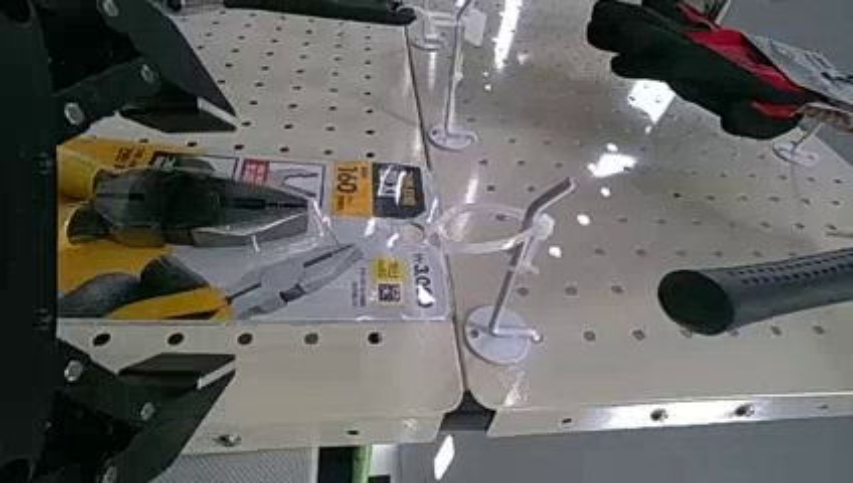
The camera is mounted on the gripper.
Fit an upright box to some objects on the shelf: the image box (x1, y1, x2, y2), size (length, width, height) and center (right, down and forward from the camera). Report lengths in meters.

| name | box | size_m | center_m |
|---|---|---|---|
| metal display hook | [463, 177, 575, 364] | [0.032, 0.031, 0.065] | [0.039, 0.025, 0.192] |

